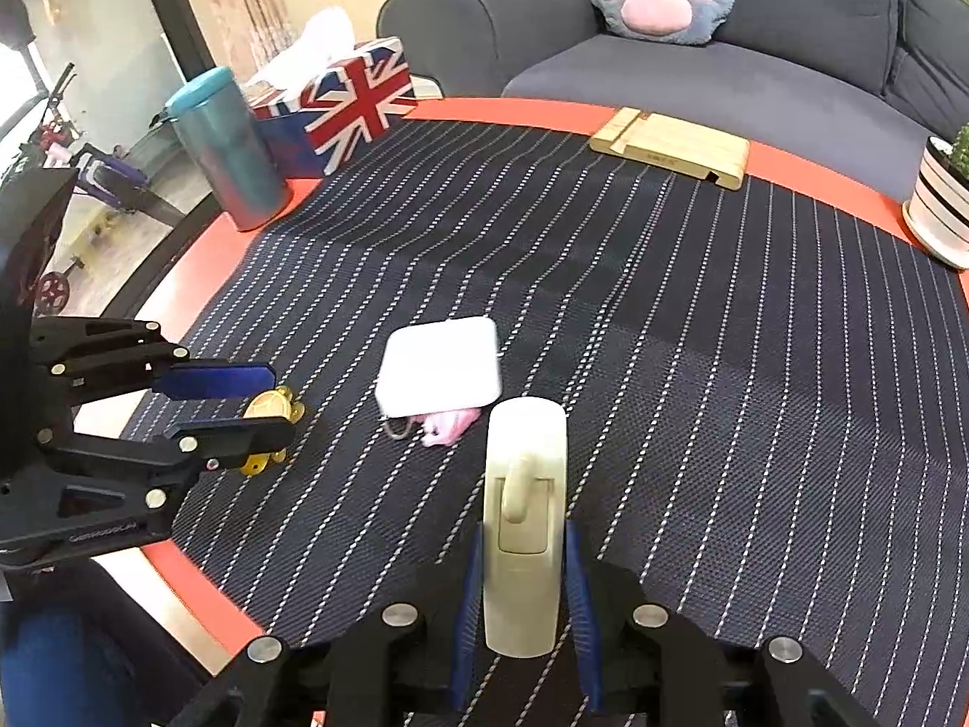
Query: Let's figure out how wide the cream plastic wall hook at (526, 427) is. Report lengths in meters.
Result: 0.021
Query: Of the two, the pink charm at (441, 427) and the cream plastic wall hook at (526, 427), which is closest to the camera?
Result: cream plastic wall hook
